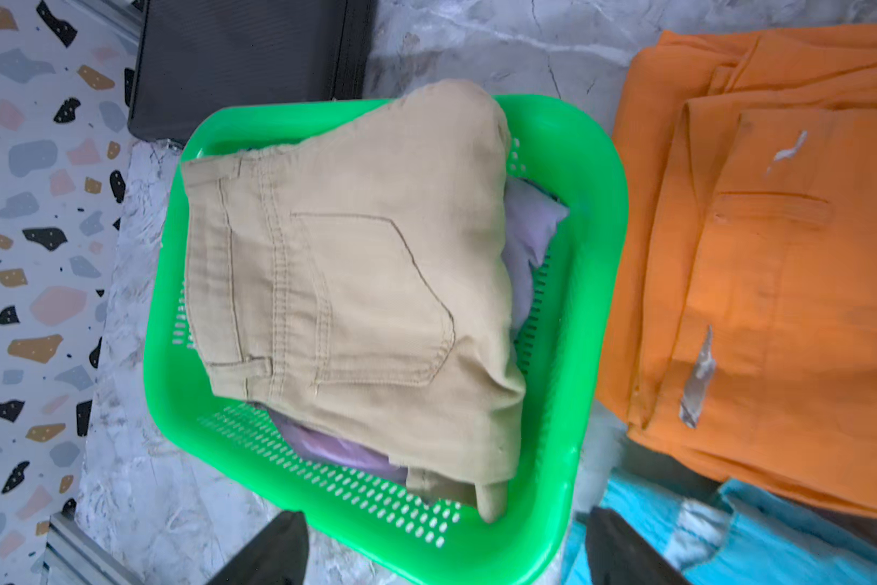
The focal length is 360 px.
In this image, the basket at column 472, row 560 sits on the gripper's right.
Along the tool axis, the basket at column 472, row 560 sits beyond the tool tip by 62 millimetres.
